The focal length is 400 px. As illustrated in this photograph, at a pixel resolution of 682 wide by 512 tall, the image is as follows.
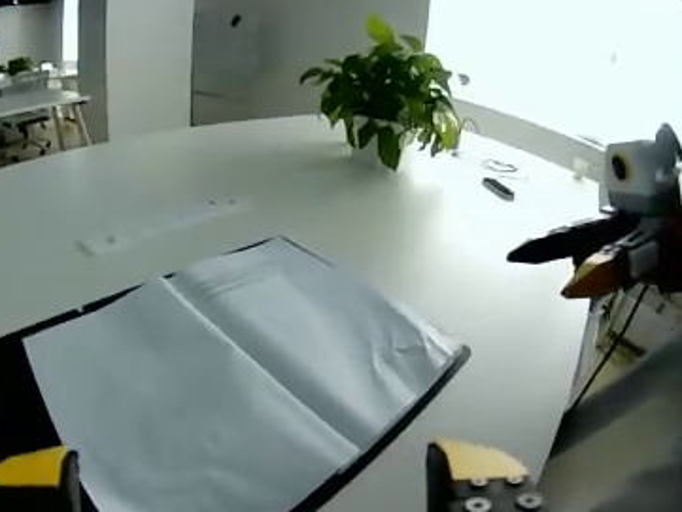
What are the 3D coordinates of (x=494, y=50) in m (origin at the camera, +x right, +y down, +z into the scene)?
(1.016, -1.254, 2.121)

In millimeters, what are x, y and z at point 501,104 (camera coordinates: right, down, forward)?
(1041, -923, 2225)

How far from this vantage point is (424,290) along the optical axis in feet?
1.72

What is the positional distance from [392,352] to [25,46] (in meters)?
7.46

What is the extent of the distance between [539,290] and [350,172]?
1.691 ft

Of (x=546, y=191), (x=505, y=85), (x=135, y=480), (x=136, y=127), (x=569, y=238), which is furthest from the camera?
(x=136, y=127)

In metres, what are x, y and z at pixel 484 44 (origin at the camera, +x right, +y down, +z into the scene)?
(0.967, -1.299, 2.140)

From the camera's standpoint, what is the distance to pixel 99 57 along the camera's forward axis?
216.1 centimetres

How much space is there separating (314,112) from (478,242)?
2.48 m

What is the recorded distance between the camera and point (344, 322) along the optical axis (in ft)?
1.38

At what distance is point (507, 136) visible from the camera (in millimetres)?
2211

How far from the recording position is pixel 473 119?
2.29 meters

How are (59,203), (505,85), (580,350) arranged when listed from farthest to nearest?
1. (505,85)
2. (59,203)
3. (580,350)

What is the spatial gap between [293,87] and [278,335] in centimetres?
293.7

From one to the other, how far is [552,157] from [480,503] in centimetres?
246.4

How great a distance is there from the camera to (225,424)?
0.28m

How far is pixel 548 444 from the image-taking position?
320mm

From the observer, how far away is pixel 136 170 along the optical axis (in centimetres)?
76.8

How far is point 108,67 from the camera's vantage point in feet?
7.12

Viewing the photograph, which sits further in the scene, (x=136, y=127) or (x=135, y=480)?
(x=136, y=127)

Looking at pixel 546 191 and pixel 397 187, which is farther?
pixel 546 191

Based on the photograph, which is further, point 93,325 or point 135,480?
point 93,325

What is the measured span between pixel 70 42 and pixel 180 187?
6.28 meters
